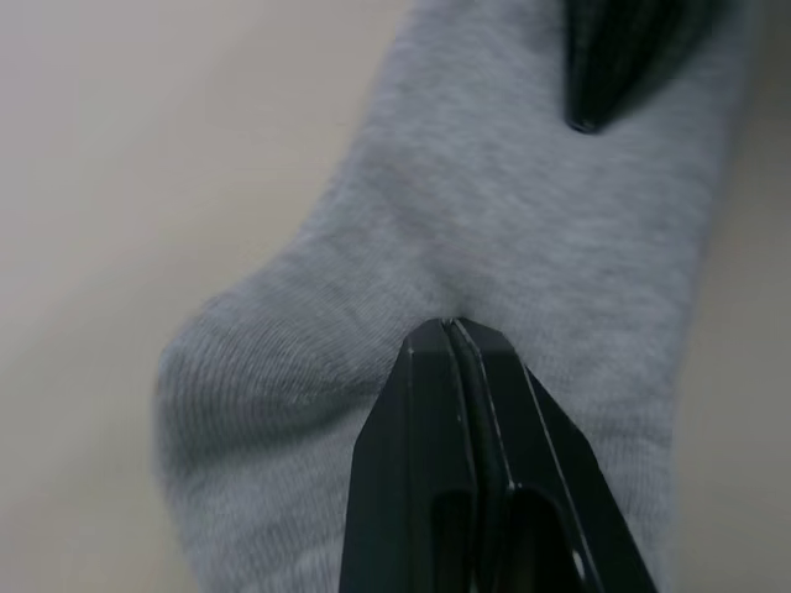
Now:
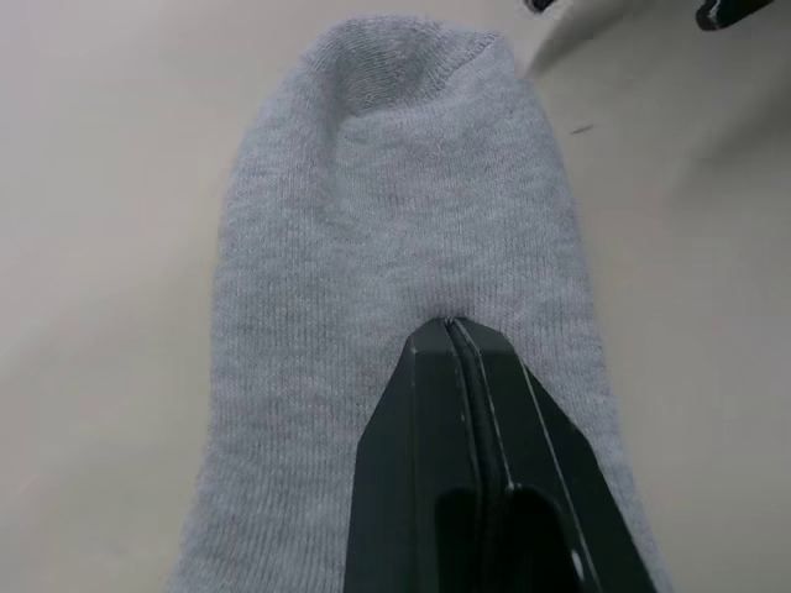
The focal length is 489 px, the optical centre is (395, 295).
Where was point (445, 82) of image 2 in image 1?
out of view
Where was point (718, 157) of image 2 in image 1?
out of view
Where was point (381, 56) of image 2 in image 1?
out of view
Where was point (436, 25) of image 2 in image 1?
out of view
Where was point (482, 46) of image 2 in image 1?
out of view
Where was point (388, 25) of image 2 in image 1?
out of view
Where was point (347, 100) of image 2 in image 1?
out of view
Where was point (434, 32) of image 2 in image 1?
out of view
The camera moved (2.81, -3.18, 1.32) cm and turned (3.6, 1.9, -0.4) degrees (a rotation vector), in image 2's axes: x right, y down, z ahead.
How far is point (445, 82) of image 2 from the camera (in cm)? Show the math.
Same point in image 1: out of view, so can't triangulate
Depth by eye ≈ 12.5 cm
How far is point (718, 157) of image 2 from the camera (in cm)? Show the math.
Same point in image 1: out of view, so can't triangulate
Depth by eye ≈ 11.4 cm
